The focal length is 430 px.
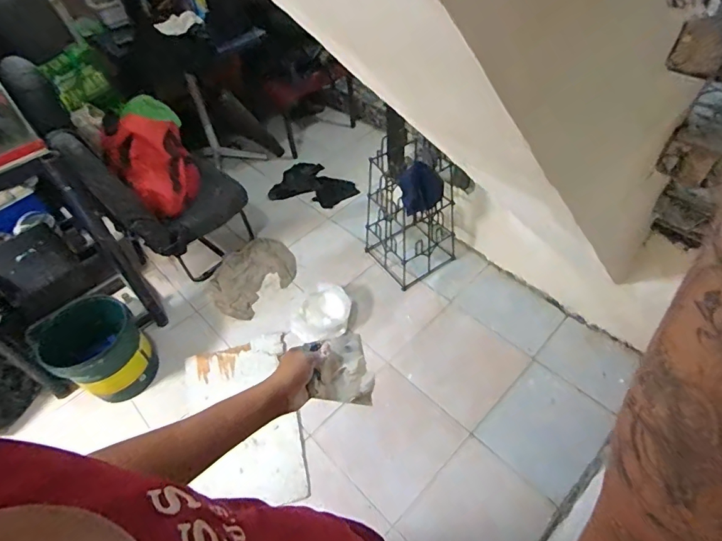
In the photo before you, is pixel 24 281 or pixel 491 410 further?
pixel 24 281

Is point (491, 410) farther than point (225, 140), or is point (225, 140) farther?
point (225, 140)

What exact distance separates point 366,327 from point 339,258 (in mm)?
394

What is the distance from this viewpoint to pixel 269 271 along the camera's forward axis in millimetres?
2034

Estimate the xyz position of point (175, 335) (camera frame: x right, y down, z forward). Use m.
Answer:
(-0.806, 0.282, 1.877)

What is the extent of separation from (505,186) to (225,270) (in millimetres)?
1694

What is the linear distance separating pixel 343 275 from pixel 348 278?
0.100 feet

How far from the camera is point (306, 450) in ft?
4.869

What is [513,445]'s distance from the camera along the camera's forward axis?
4.622ft

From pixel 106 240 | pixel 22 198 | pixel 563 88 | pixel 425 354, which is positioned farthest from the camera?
pixel 22 198

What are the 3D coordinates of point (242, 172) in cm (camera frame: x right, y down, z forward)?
(-70.6, -57.9, 256.0)

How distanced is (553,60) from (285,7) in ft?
0.986

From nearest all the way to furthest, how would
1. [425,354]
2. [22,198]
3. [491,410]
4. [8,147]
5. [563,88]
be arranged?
[563,88], [8,147], [491,410], [425,354], [22,198]

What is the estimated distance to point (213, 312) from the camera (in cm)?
191.5

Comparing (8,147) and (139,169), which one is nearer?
(8,147)

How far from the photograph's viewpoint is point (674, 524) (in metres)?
0.191

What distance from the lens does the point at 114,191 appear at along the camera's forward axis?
155.3 cm

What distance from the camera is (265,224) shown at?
2.283m

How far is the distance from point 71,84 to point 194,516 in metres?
2.254

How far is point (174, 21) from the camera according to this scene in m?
1.923

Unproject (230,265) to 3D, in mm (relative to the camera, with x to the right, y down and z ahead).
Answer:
(-630, -23, 2088)

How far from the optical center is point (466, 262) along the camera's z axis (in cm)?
196.6

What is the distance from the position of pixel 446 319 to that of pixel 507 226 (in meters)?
0.489
